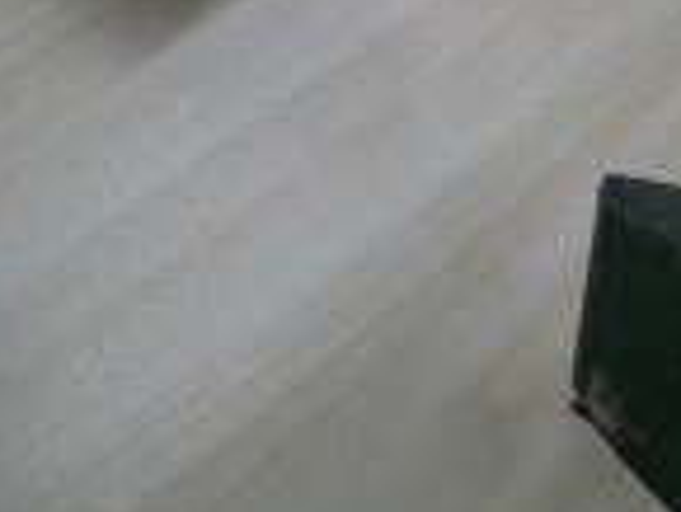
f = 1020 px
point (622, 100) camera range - 5.5 inches
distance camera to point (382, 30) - 5.4 inches
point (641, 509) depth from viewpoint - 4.7 inches
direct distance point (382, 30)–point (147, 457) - 2.5 inches
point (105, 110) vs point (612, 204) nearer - point (612, 204)
